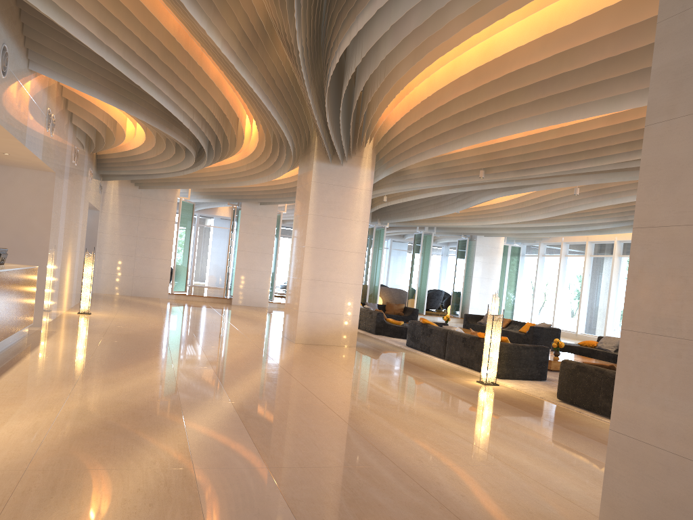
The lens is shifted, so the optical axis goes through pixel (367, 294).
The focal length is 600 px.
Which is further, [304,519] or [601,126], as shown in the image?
[601,126]

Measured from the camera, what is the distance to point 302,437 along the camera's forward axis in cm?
507

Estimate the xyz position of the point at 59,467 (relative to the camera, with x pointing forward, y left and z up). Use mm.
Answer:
(3809, 1951, -1097)

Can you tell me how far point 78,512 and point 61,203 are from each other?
9.15 m

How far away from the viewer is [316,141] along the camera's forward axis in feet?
37.6

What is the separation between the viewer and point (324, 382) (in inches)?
306

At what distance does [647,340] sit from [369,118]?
6.93m

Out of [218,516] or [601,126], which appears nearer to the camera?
[218,516]

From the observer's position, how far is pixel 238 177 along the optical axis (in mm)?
15725

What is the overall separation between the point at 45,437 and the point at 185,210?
56.0 ft

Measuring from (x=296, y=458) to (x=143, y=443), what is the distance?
1140 millimetres

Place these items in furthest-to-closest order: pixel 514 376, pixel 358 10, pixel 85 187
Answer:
1. pixel 85 187
2. pixel 514 376
3. pixel 358 10

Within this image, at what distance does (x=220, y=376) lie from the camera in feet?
24.4

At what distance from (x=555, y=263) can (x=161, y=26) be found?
62.4 ft

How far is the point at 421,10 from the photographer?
529cm

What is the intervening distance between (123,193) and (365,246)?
11115 mm

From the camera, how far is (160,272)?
65.6 ft

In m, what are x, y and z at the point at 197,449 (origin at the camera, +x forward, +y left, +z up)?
(4.45, 1.26, -1.15)

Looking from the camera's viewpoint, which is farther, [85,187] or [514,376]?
[85,187]

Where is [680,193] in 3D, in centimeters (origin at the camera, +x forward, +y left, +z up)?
(338, -176, 57)

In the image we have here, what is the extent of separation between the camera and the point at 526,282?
24.8 m

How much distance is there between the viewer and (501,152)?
34.8 feet

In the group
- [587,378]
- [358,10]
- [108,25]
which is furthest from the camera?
[587,378]
